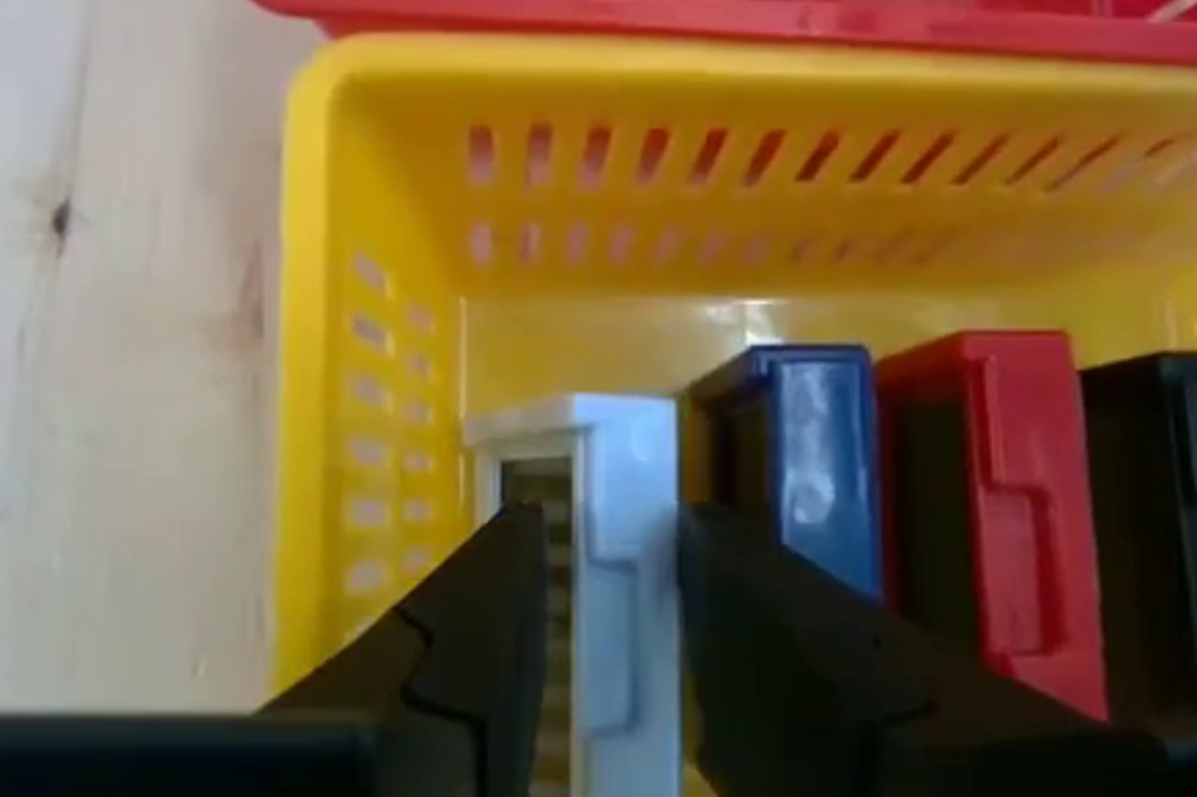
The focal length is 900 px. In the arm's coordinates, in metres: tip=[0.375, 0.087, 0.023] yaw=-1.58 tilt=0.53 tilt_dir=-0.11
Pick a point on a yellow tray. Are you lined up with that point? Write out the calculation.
Yellow tray: pixel (371, 299)
Where the gripper would land: (621, 538)
Gap right in the picture ≈ -0.030 m
Gap up in the picture ≈ 0.028 m
Picture right, in the arm's axes = (cos(yaw), sin(yaw)) = (cos(-1.58), sin(-1.58)) = (-0.009, -1.000)
Picture up, in the arm's axes = (-sin(yaw), cos(yaw)) = (1.000, -0.009)
Move = gap right * picture right + gap up * picture up = -0.030 * (-0.009, -1.000) + 0.028 * (1.000, -0.009) = (0.028, 0.030) m
Target = tip + move = (0.375, 0.087) + (0.028, 0.030) = (0.403, 0.117) m
Length of the move = sqrt(0.028^2 + 0.030^2) = 0.041 m
Lined up (within 0.02 m)? 0.041 >= 0.02, so no
